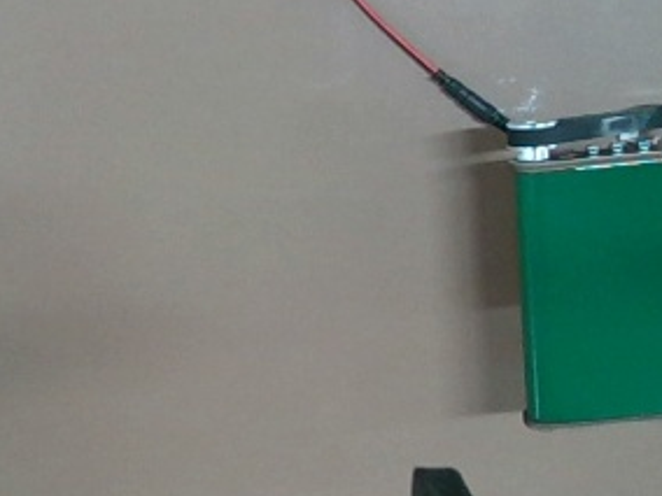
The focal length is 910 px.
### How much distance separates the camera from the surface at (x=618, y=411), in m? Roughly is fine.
The camera is 0.56 m from the surface at (x=618, y=411).

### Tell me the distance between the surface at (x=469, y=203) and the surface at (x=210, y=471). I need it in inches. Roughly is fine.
approx 10 in

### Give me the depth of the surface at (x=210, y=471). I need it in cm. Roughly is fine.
Roughly 61 cm from the viewpoint.

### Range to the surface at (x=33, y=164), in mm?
Maybe 551 mm.

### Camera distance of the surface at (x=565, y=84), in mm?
Approximately 580 mm.

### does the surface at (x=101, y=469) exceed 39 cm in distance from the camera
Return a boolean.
True

